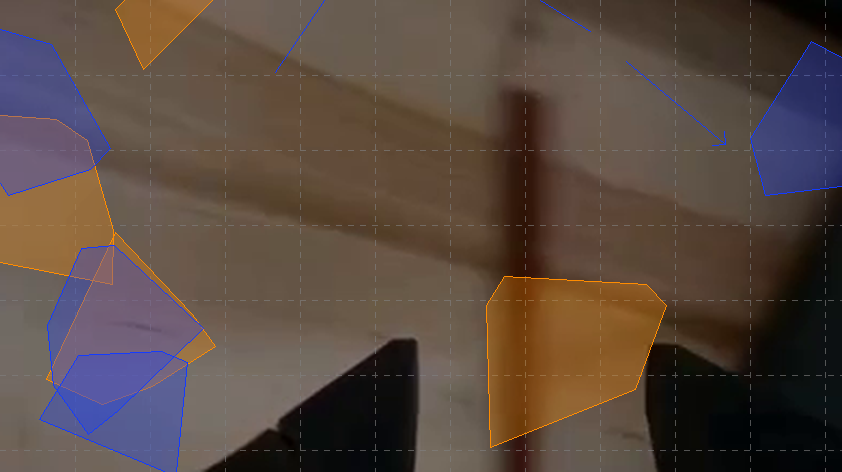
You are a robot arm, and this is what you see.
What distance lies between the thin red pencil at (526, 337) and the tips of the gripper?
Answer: 3.3 centimetres
